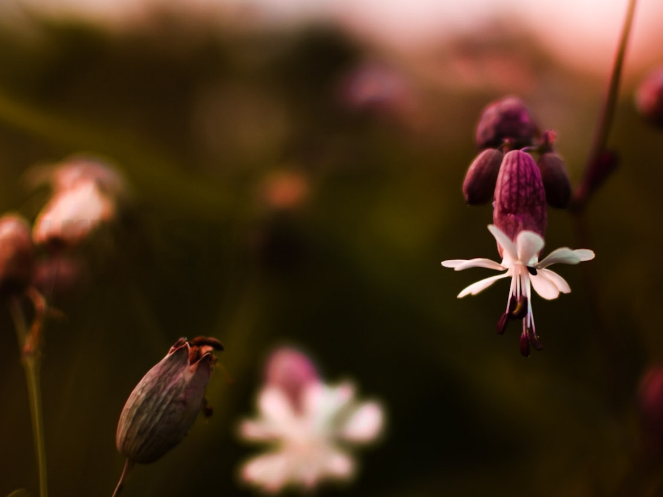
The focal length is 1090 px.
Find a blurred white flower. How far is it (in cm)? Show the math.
Position in the image: (306, 426)
Edges: (263, 490), (337, 382)
Apparent size = √((337 - 263)² + (490 - 382)²) = 131 px
Real size ≈ 1.9 cm
Distance from the camera = focal length × real size / apparent size = 1090 × 1.9 / 131 = 15.8 cm
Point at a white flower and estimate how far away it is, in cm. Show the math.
Position in the image: (522, 277)
Edges: (457, 297), (593, 251)
Apparent size = √((593 - 457)² + (297 - 251)²) = 144 px
Real size ≈ 1.7 cm
Distance from the camera = focal length × real size / apparent size = 1090 × 1.7 / 144 = 12.9 cm
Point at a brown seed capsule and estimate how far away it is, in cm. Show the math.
Position in the image: (165, 401)
Edges: (128, 458), (206, 339)
Apparent size = √((206 - 128)² + (458 - 339)²) = 142 px
Real size ≈ 1.6 cm
Distance from the camera = focal length × real size / apparent size = 1090 × 1.6 / 142 = 12.3 cm
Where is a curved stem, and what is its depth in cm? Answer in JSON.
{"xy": [33, 389], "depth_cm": 12.2}
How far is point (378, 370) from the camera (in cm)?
22.0
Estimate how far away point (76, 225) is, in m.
0.151
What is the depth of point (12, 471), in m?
0.166
